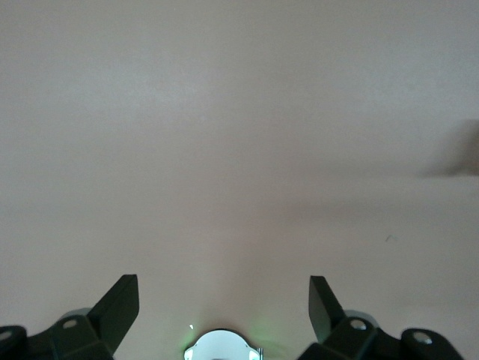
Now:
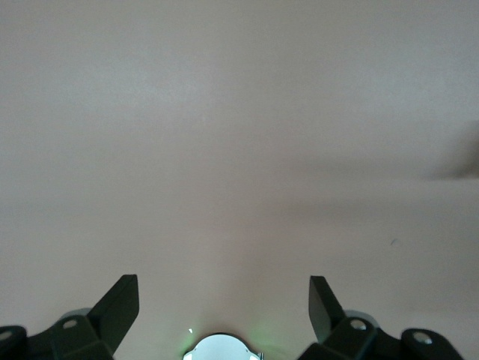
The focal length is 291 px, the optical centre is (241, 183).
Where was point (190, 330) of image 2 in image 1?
[191, 326]
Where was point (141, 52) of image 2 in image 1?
[142, 56]
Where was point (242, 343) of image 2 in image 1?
[242, 338]
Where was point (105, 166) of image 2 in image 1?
[108, 166]
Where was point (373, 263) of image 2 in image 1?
[368, 259]
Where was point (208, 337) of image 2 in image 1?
[208, 332]
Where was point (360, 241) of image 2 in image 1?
[356, 237]
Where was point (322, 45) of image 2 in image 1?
[317, 48]
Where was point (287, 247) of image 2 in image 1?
[284, 244]
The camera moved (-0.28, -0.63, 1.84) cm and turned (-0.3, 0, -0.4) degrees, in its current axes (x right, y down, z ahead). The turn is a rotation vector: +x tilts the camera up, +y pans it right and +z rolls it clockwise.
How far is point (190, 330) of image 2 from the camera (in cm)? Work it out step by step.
Match in image 1: (191, 326)
Lens distortion: small
Without the rotation = (191, 326) rotated by (0.3, 0, 0.4) degrees = (190, 324)
Disparity in y = 324 - 330 = -6 px, too small to triangulate
Depth by eye ~ 69.8 cm
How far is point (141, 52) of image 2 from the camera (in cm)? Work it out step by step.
Match in image 1: (142, 56)
Lens distortion: small
Without the rotation = (142, 56) rotated by (0.3, 0, 0.4) degrees = (143, 53)
Disparity in x = 143 - 141 = 2 px, too small to triangulate
Depth by eye ~ 56.4 cm
